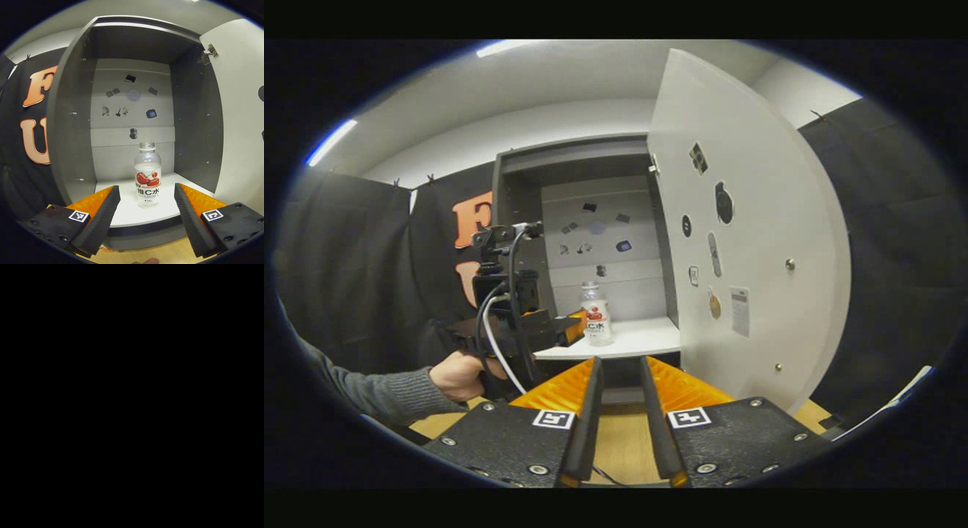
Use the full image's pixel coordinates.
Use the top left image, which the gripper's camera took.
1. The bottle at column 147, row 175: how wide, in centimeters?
5.8 centimeters wide.
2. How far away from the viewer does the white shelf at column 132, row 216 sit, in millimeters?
Maybe 220 millimeters.
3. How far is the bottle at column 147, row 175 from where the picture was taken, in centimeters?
It's 23.9 centimeters away.
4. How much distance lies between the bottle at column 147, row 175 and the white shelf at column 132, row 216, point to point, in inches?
approx 5.4 inches
